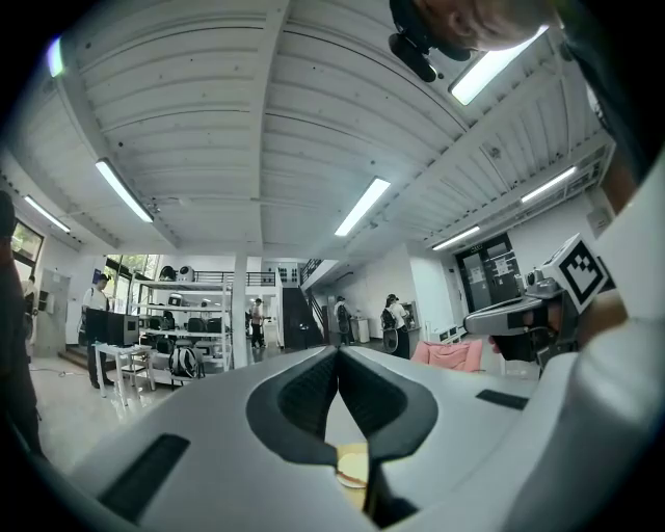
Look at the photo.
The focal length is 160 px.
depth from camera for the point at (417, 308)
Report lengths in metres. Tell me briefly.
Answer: Looks like 3.36 metres.
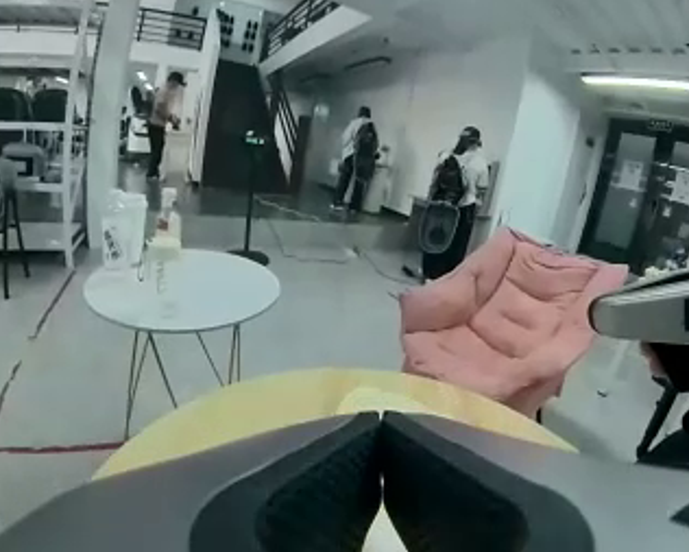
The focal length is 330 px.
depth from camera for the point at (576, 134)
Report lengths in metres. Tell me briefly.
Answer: Looks like 3.65 metres.
